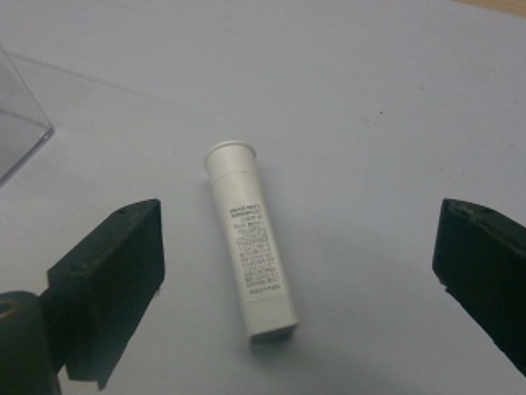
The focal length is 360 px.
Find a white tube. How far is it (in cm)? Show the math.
Position in the image: (250, 247)
Edge pixels: (229, 245), (273, 235)
Size in pixels = sqrt((273 - 229)^2 + (245 - 235)^2) = 45 px
True size: about 1.8 cm
Distance = focal length * true size / size in pixels = 360 * 1.8 / 45 = 14.4 cm
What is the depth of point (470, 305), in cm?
8.4
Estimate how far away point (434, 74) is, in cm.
24.4
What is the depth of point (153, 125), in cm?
21.1
